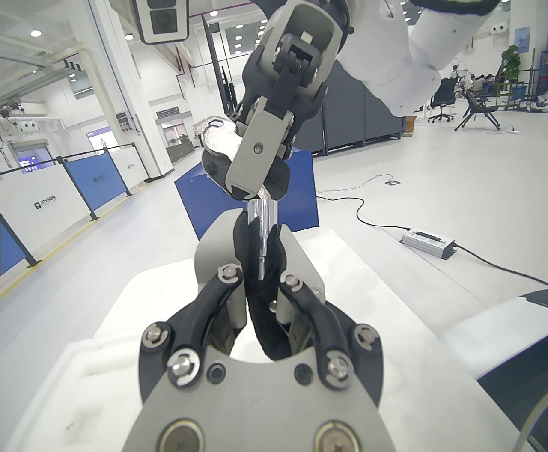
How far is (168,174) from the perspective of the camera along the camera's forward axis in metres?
6.279

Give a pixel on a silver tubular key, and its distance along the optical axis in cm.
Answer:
(263, 226), 12.2 cm

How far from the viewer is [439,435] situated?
180 mm

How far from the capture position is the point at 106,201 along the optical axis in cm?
406.4

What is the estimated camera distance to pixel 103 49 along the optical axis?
12.990 feet

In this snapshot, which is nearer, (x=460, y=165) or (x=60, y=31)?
(x=460, y=165)

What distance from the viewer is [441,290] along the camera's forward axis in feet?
3.281

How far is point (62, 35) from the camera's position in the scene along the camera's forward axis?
140.70 inches

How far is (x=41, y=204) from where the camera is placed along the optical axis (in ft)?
8.948

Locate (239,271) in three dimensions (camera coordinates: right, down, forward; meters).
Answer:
(-0.009, 0.018, 0.087)

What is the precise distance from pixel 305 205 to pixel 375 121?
427.3 centimetres

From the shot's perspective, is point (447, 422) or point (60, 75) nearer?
point (447, 422)

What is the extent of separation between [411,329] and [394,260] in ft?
3.806

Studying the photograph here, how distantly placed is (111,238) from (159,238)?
2.919 feet

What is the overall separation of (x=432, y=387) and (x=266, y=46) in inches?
14.41

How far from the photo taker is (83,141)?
505.8 centimetres

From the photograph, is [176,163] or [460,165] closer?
[460,165]

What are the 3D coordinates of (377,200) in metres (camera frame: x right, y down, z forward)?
(1.154, -0.296, 2.013)
